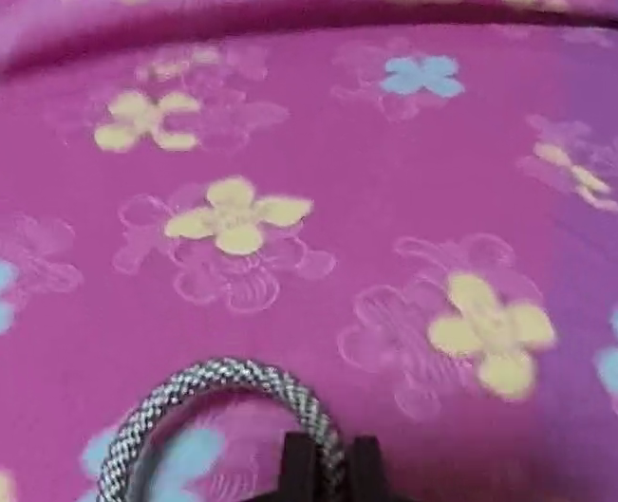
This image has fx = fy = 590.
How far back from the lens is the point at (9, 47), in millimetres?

238

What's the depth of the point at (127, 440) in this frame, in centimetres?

12.5

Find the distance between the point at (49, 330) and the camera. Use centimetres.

16.2

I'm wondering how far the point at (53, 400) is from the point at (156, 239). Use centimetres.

6.2

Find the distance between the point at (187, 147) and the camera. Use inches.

8.5

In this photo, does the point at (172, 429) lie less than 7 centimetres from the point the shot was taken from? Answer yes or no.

no

